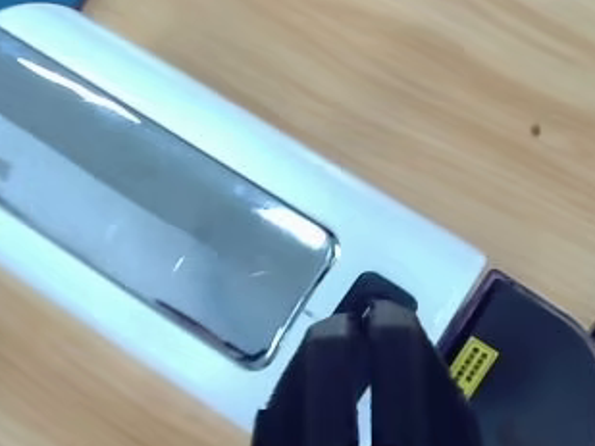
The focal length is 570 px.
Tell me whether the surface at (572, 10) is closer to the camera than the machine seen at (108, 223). No
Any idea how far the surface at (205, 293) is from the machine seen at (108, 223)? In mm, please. About 38 mm
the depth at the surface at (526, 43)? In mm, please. About 411 mm
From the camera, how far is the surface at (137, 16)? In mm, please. About 477 mm
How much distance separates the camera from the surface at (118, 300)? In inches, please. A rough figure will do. About 8 in
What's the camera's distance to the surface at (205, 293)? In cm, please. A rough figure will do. About 18 cm
